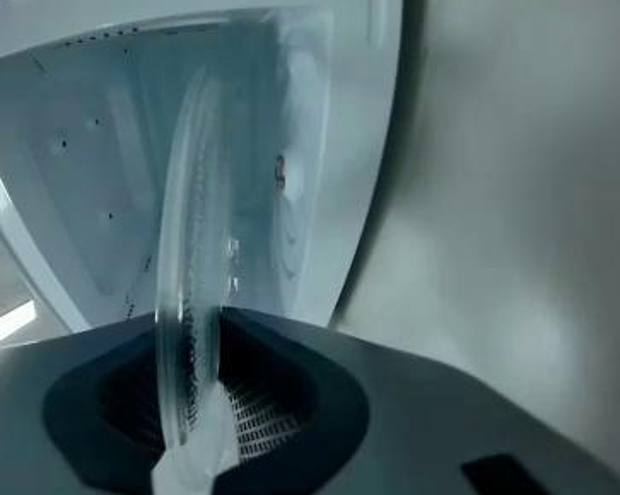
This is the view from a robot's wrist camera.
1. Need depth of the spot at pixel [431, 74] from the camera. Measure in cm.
About 9.4 centimeters from the camera.
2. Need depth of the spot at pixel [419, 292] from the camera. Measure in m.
Its depth is about 0.129 meters.
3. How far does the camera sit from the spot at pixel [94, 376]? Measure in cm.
About 5.0 centimeters.
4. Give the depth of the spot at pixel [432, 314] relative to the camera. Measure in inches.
That's 4.7 inches.
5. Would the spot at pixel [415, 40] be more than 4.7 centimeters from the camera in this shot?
yes
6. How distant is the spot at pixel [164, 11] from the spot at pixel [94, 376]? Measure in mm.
approx 118 millimeters
